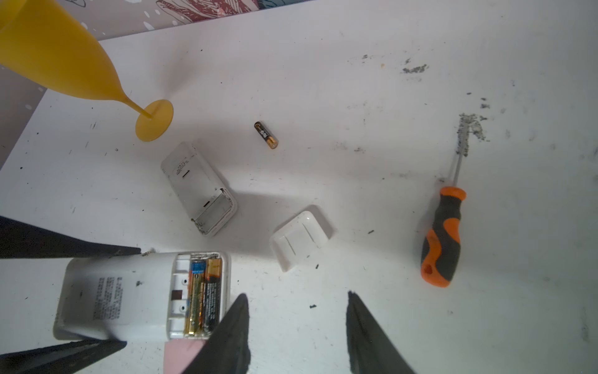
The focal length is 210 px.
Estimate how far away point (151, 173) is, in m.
0.313
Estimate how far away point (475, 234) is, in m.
0.184
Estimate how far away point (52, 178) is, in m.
0.378
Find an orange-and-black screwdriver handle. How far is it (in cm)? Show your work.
Location: (441, 251)
Endpoints: (435, 285), (452, 186)
Span in the image = sqrt((452 - 435)^2 + (285 - 186)^2) = 100 px
Physical span: about 8.0 cm
Depth = focal length * physical span / span in the image = 210 * 8.0 / 100 = 16.8 cm
